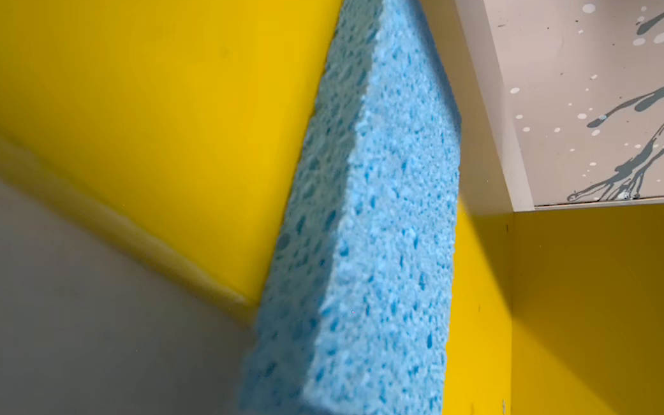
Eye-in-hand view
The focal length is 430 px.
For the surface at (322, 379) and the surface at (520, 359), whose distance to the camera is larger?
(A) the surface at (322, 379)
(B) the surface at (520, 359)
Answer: B
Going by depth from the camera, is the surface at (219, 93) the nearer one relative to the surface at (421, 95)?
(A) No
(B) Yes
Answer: B
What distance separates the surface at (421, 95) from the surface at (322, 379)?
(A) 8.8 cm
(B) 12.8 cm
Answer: A
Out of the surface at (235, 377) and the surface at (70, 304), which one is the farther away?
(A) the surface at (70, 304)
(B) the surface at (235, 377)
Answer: B
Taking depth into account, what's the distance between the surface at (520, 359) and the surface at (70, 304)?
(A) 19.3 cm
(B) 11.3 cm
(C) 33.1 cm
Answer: C
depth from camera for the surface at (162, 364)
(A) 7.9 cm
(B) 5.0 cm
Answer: A
